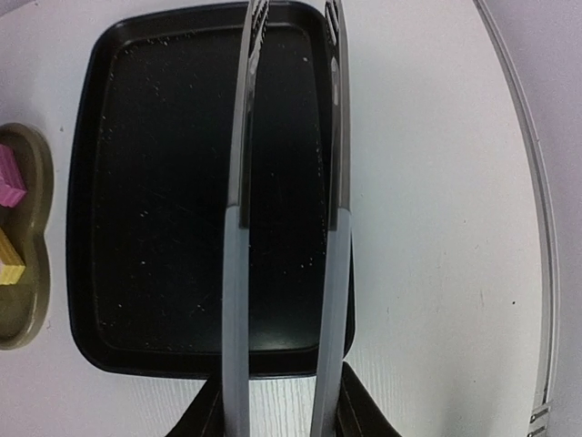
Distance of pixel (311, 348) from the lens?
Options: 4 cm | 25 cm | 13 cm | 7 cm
25 cm
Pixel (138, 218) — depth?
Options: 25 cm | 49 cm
25 cm
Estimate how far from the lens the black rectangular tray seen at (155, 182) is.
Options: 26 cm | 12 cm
26 cm
